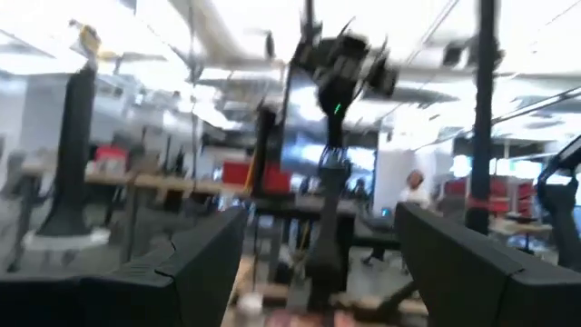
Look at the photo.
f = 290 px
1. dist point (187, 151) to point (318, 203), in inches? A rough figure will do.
173
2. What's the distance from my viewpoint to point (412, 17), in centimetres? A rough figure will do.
381
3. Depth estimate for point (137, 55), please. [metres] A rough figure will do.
4.45
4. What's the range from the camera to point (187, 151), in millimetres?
5096
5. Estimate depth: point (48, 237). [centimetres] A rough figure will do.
156
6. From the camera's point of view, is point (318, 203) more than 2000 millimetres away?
no
